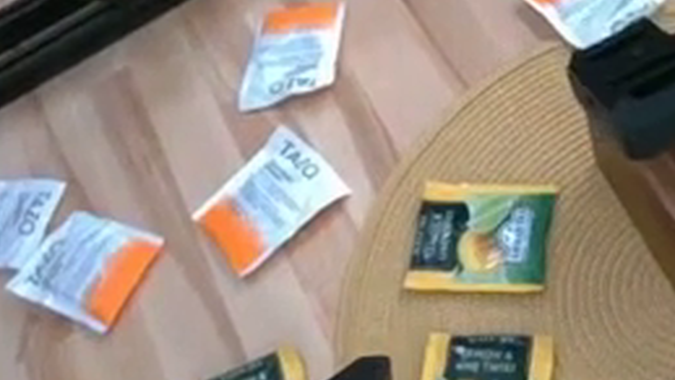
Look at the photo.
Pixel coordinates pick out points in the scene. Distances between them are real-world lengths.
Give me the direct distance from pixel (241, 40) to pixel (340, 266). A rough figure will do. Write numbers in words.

twenty centimetres

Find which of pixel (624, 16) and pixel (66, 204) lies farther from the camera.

pixel (66, 204)

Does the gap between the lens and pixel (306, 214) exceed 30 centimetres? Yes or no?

yes

